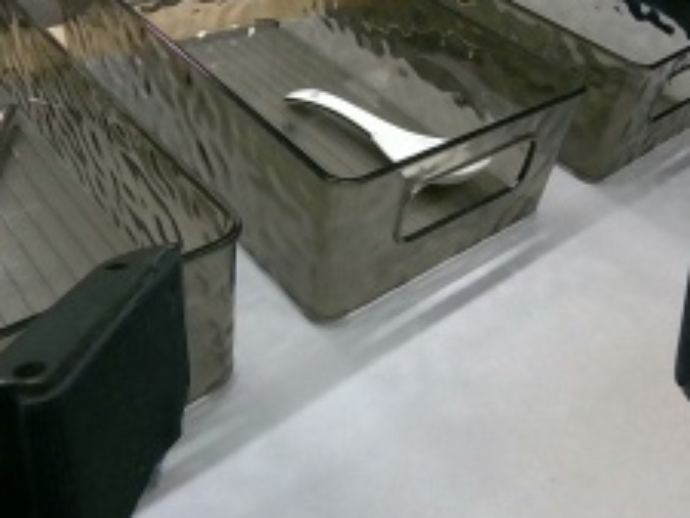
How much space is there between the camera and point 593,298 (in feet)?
1.01

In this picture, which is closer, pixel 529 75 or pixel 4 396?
pixel 4 396

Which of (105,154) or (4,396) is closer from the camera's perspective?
(4,396)

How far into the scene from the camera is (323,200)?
23.7 centimetres

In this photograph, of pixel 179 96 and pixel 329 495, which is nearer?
pixel 329 495

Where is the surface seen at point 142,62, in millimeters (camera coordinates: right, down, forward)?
(-96, -94, 319)

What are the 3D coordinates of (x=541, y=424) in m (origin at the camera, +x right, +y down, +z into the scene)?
(0.076, 0.064, 0.255)

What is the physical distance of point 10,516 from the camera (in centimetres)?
6.7

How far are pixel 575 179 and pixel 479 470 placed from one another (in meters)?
0.21

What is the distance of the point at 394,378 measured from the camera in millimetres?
265

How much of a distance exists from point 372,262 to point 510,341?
7.1 centimetres

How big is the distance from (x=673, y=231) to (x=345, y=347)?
7.98 inches

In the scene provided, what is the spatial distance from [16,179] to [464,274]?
0.715 feet

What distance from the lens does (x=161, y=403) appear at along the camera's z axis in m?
0.09

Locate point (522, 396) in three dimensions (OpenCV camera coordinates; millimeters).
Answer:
(71, 55, 264)

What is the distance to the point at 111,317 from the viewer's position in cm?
7.7

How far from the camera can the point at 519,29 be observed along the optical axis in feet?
1.22

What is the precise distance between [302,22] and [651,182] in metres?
0.26

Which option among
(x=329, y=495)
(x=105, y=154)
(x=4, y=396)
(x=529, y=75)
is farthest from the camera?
(x=529, y=75)

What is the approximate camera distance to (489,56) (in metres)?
0.34

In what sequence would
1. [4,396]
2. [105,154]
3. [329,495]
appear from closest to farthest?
[4,396]
[329,495]
[105,154]

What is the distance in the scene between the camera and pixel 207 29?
1.499ft

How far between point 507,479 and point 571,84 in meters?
0.18
